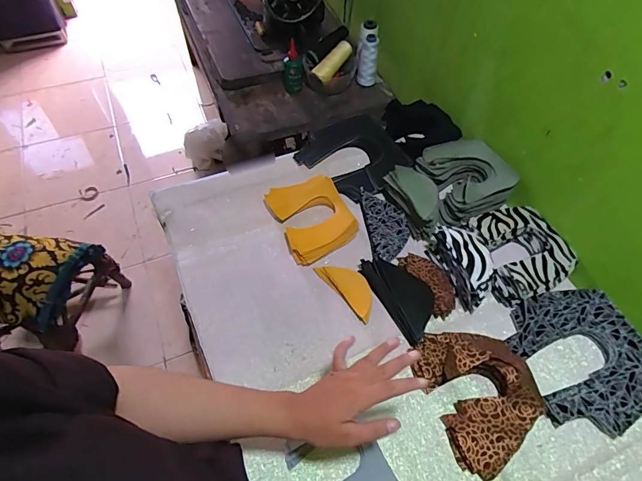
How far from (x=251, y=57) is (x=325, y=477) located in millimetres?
983

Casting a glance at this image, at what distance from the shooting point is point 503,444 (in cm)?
53.5

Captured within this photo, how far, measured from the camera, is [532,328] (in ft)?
2.045

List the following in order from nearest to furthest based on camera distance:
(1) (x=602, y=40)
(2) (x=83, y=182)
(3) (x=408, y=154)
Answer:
(1) (x=602, y=40), (3) (x=408, y=154), (2) (x=83, y=182)

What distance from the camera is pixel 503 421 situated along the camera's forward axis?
1.794 ft

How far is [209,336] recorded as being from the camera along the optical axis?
0.634 m

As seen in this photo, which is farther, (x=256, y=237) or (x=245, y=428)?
(x=256, y=237)

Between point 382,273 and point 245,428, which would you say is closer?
point 245,428

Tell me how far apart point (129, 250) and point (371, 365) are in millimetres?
1440

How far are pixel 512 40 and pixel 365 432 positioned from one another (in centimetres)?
66.0

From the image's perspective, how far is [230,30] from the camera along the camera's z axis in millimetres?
1106

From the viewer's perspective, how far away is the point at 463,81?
0.862 m

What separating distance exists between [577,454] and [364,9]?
1.063 m

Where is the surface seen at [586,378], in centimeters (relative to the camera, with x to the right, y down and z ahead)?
(38.3, 20.0, 59.7)

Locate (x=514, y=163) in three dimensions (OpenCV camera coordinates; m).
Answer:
(0.347, -0.139, 0.742)

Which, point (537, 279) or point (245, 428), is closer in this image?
point (245, 428)

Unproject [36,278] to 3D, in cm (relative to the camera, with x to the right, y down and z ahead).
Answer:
(-76.7, 10.2, 111.6)

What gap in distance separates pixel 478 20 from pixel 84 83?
2.245m

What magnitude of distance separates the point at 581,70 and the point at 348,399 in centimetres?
54.5

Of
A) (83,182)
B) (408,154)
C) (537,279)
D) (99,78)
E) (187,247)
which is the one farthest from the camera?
(99,78)

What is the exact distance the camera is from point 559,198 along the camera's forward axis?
676mm

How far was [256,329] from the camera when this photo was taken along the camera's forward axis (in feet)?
2.114

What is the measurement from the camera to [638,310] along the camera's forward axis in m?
0.615
